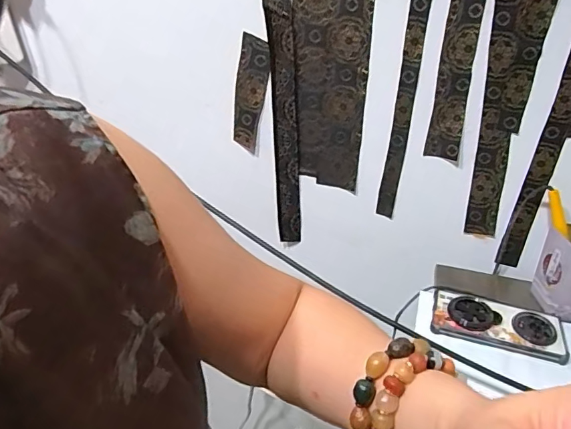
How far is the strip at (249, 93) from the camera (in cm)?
69.8
